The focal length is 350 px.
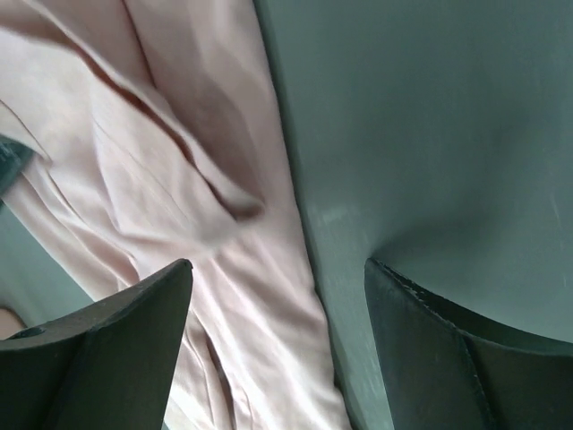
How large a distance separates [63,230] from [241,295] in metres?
0.149

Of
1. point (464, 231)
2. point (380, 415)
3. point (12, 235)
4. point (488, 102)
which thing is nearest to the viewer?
point (488, 102)

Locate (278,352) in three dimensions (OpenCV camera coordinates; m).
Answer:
(-0.004, 0.070, 0.182)

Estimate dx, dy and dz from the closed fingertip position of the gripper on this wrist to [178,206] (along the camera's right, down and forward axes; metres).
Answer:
(-0.045, -0.025, 0.010)

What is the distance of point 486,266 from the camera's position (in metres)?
0.123

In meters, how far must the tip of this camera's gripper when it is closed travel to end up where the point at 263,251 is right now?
0.017

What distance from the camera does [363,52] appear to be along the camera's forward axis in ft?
0.366

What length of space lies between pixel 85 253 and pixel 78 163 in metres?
0.079

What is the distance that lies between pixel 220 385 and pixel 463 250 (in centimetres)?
19.4

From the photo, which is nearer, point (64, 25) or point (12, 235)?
point (64, 25)

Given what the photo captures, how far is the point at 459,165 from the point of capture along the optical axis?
0.112 m

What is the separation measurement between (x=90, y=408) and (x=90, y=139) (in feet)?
0.518

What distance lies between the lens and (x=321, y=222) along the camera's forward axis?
0.150 meters

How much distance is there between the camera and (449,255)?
0.420 ft

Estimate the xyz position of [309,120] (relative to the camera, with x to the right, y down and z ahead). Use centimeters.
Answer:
(0.9, -3.7, 13.2)

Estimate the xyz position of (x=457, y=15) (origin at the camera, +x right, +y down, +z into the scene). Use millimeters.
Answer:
(47, -56, 96)

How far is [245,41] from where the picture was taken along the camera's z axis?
0.124 m

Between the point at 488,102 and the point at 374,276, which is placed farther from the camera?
the point at 374,276

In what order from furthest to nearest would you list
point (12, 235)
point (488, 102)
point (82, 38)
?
1. point (12, 235)
2. point (82, 38)
3. point (488, 102)

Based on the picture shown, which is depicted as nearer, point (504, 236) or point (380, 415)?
point (504, 236)

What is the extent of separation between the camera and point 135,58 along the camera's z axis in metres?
0.150

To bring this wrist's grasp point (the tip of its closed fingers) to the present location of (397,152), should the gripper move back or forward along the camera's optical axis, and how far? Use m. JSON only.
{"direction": "back", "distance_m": 0.029}

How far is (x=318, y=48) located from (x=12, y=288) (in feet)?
1.609

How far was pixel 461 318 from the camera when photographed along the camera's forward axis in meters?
0.085

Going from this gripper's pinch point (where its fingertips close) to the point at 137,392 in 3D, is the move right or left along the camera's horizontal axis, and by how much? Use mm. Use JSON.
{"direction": "left", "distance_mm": 36}

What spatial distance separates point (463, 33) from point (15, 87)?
0.227 meters

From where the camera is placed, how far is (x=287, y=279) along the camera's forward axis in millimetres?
165
